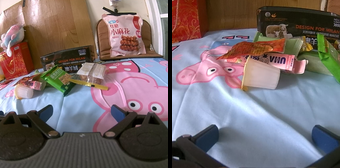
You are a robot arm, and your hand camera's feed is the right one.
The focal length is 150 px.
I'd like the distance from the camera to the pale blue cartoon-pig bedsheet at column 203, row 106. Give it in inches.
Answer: 6.9 inches
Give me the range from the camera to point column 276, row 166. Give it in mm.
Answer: 115 millimetres
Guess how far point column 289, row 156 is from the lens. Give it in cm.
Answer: 12.2 centimetres
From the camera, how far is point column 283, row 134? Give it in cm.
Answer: 14.1 centimetres
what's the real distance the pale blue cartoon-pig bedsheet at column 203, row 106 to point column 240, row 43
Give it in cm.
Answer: 10.6 centimetres
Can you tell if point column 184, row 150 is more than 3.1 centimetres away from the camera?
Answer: yes
